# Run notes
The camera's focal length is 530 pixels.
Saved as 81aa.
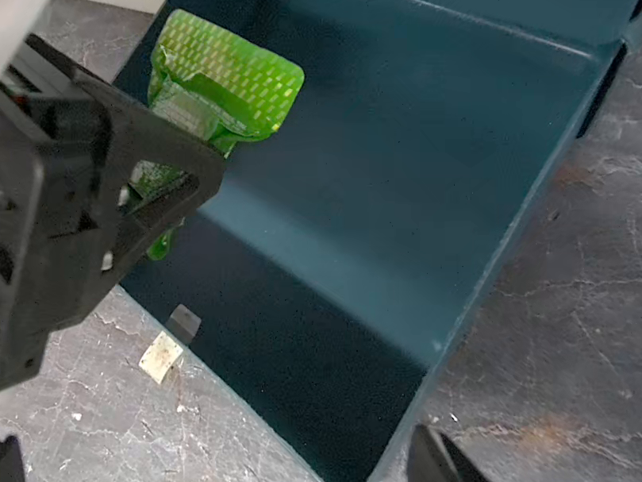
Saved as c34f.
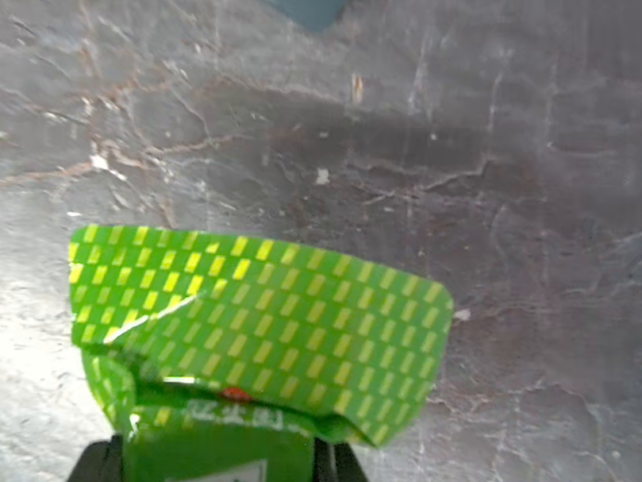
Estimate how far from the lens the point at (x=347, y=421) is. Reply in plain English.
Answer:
The point at (x=347, y=421) is at a depth of 9.2 cm.
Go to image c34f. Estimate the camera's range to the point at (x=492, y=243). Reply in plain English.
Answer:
The depth at the point at (x=492, y=243) is 16.3 cm.
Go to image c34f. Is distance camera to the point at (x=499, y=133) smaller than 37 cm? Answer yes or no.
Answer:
Yes
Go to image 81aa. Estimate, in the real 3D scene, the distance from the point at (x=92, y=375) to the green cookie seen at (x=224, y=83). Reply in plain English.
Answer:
The real-world distance between the point at (x=92, y=375) and the green cookie seen at (x=224, y=83) is approximately 16.0 cm.
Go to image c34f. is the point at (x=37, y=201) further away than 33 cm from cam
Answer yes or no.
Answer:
No
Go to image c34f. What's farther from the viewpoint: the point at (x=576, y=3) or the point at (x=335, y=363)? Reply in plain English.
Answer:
Ranking the point at (x=576, y=3) and the point at (x=335, y=363) by depth, the farther comes out as the point at (x=576, y=3).
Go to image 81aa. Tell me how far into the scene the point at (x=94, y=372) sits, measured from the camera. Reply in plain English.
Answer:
Along the camera's viewing axis, the point at (x=94, y=372) is 26.7 cm out.
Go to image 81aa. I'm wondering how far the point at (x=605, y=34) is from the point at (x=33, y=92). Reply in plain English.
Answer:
In the real scene, the point at (x=33, y=92) and the point at (x=605, y=34) are separated by 16.7 cm, point to point.
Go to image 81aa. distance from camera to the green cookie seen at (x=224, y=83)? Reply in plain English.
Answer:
The estimated depth of the green cookie seen at (x=224, y=83) from the camera is 20.7 cm.
